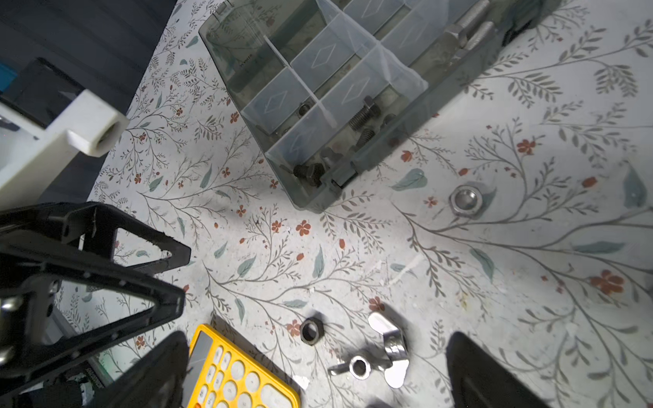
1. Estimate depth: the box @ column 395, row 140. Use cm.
24 cm
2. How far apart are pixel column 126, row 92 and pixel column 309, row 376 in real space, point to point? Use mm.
642 mm
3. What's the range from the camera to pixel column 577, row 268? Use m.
0.20 m
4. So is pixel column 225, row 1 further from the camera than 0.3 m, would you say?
yep
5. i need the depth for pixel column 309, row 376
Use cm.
25 cm
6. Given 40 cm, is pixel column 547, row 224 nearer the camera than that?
yep
